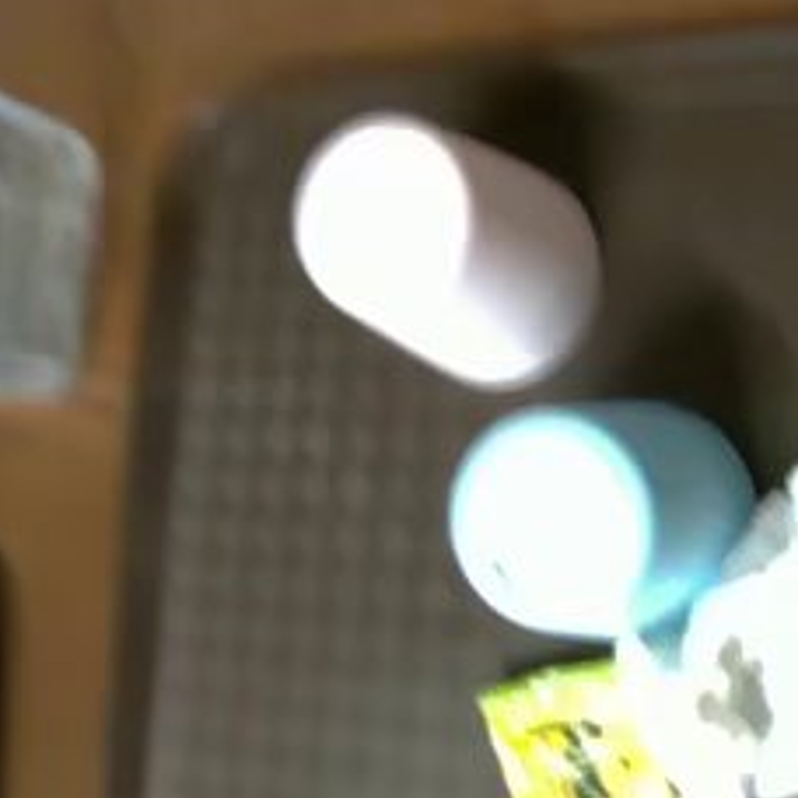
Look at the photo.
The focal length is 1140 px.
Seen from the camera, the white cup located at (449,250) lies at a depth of 12.3 in.
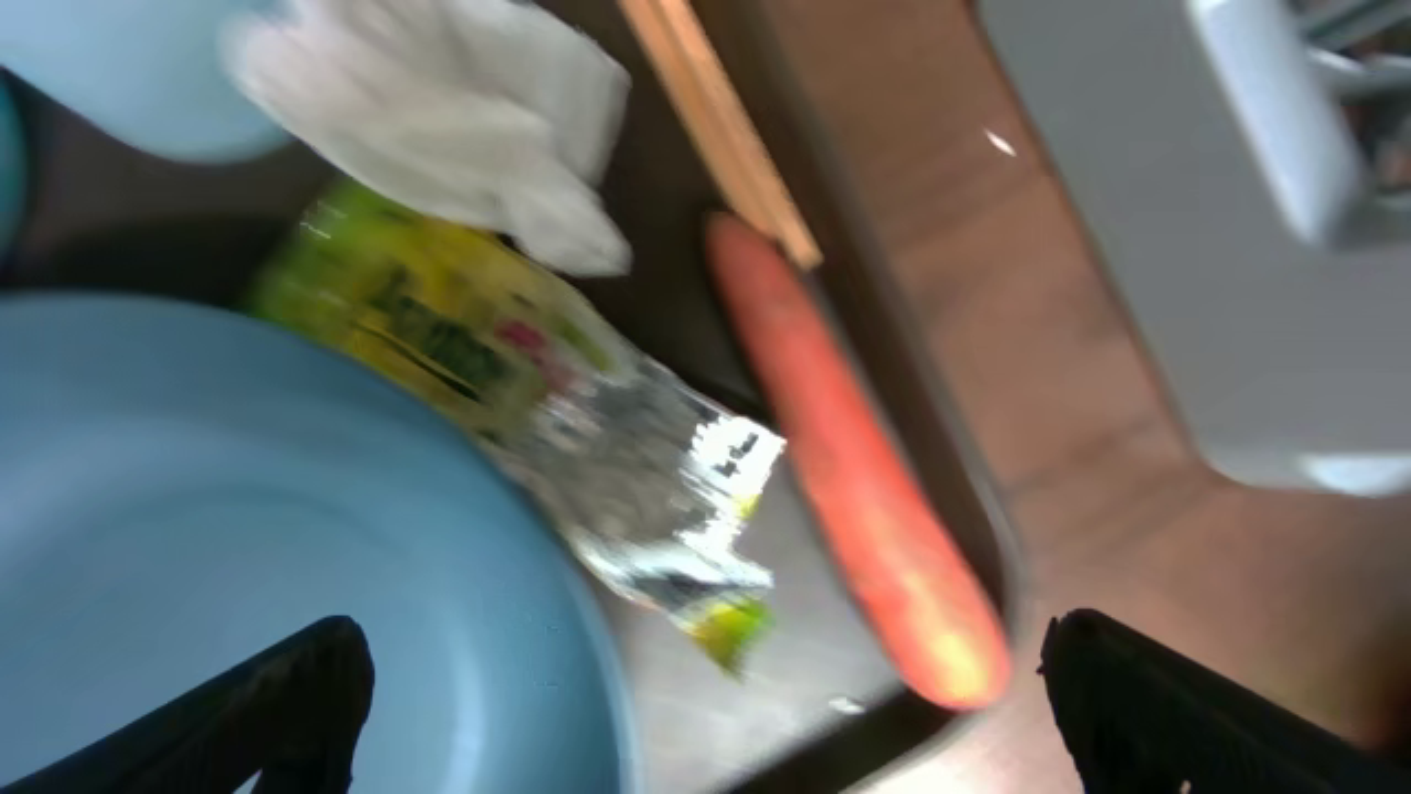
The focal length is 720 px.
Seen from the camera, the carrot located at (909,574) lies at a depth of 6.7 in.
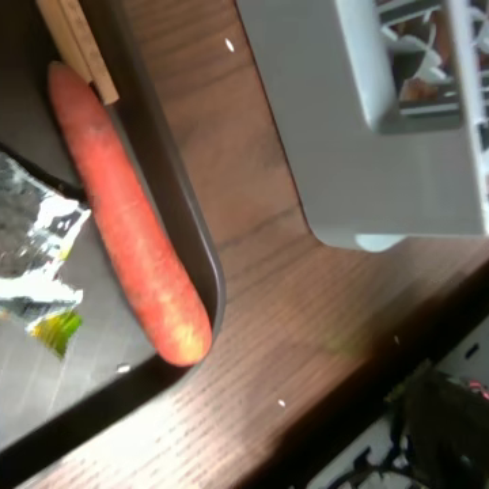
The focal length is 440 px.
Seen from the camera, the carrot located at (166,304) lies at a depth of 7.3 in.
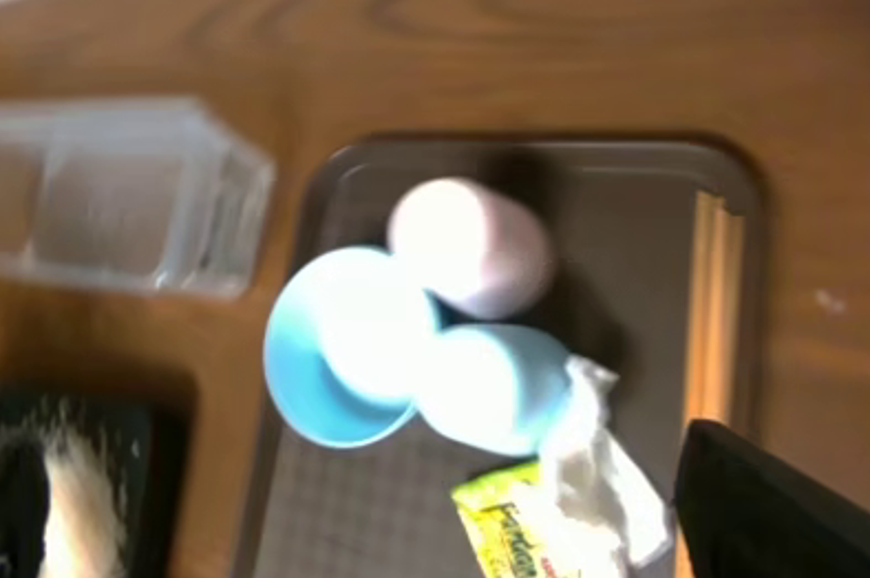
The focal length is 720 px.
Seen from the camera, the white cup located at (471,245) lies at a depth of 14.7 in.
